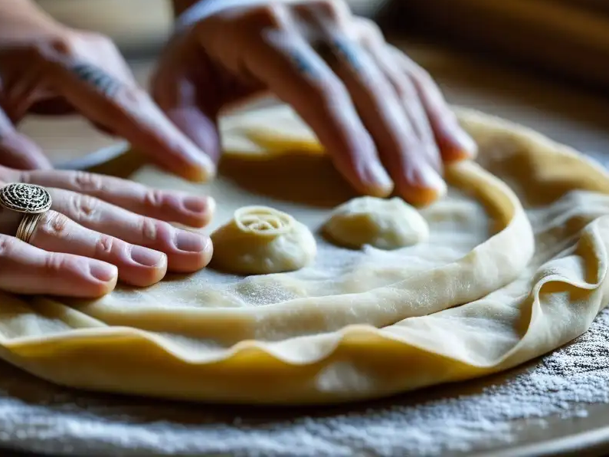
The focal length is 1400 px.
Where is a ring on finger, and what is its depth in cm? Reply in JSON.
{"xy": [25, 205], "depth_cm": 51.9}
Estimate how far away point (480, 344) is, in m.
0.488
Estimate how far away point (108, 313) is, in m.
0.498
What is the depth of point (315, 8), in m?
0.651
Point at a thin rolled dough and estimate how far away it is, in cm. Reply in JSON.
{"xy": [345, 300], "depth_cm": 50.0}
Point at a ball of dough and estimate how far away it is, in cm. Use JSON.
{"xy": [261, 242], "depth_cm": 53.3}
